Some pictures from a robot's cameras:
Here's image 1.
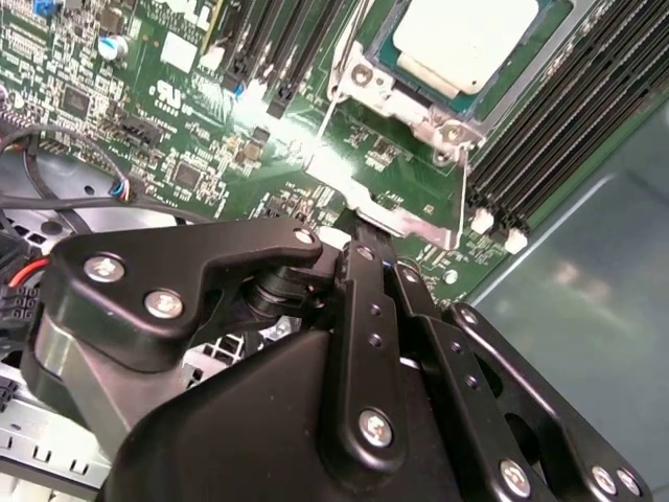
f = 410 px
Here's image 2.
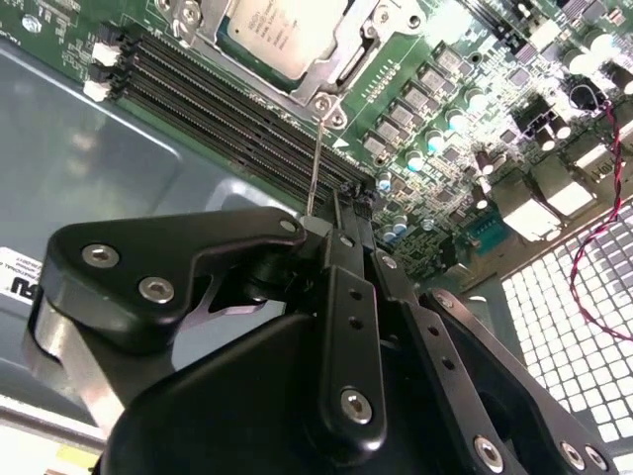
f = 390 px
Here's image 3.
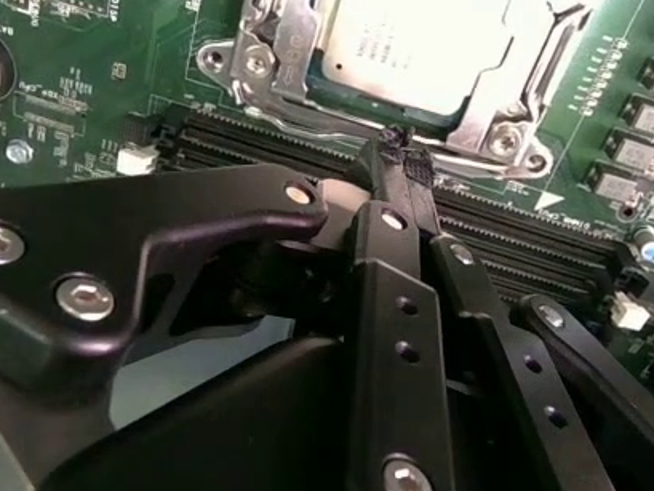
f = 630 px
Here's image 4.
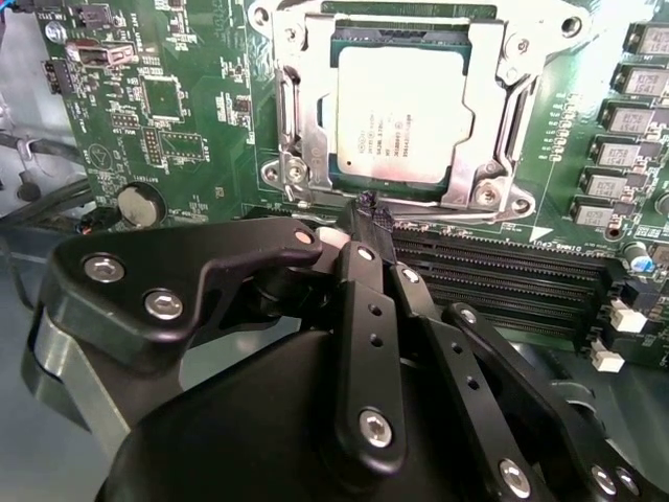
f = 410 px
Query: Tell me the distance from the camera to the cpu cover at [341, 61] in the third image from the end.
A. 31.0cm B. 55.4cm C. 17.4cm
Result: C
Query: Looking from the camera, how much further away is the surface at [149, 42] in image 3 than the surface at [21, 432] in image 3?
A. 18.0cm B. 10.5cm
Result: B
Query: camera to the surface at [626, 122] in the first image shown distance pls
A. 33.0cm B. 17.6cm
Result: B
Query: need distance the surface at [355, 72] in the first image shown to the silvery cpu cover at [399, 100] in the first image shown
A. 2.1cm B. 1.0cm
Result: A
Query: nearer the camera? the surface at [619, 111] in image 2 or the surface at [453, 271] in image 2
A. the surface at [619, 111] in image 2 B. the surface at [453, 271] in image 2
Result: A
